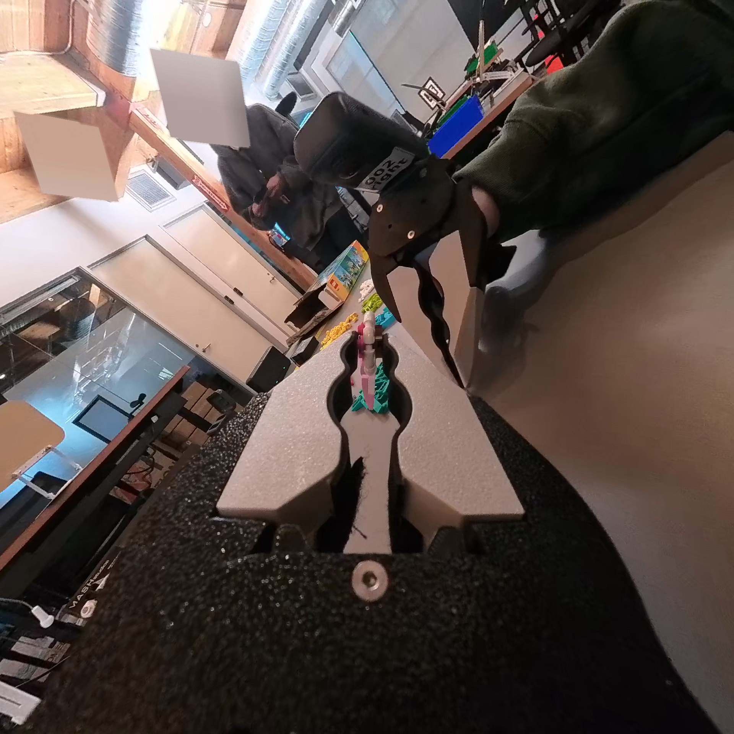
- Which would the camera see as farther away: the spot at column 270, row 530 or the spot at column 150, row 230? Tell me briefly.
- The spot at column 150, row 230, I'd say.
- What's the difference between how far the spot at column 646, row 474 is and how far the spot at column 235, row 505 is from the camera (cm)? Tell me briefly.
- 5.2cm more distance.
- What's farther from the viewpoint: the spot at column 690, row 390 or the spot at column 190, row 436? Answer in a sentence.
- The spot at column 190, row 436 is deeper.
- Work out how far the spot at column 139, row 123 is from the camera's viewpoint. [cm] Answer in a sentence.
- The camera is 313.9cm from the spot at column 139, row 123.
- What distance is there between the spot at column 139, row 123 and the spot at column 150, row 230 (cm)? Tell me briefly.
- About 132.4cm apart.
